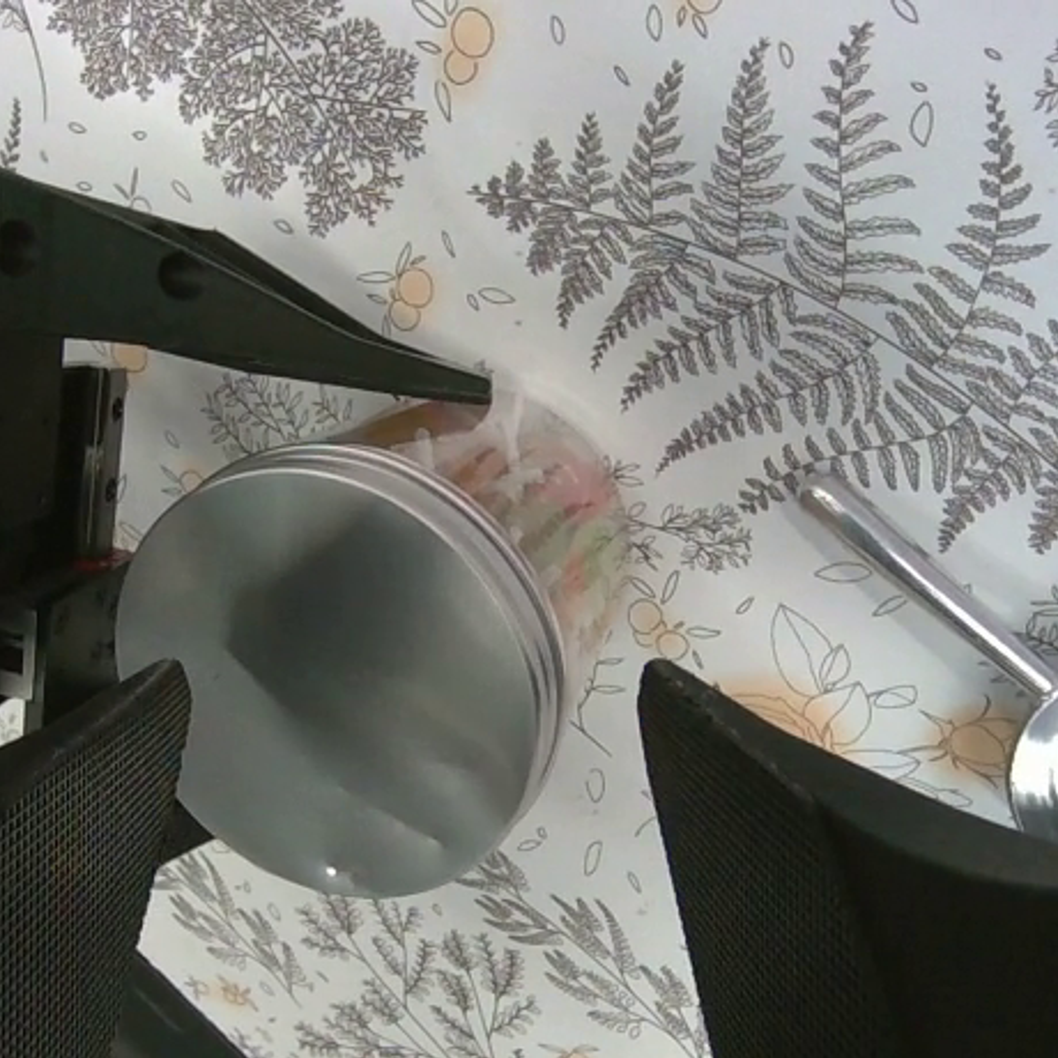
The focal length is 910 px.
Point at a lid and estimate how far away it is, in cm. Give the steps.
Position in the image: (359, 631)
Edge pixels: (248, 460), (450, 879)
Span in pixels = sqrt((450 - 248)^2 + (879 - 460)^2) = 465 px
Real span: about 8.1 cm
Distance from the camera = focal length * real span / span in pixels = 910 * 8.1 / 465 = 15.9 cm
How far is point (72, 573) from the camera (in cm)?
20.8
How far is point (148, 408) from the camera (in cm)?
27.5
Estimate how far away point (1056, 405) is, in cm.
19.2
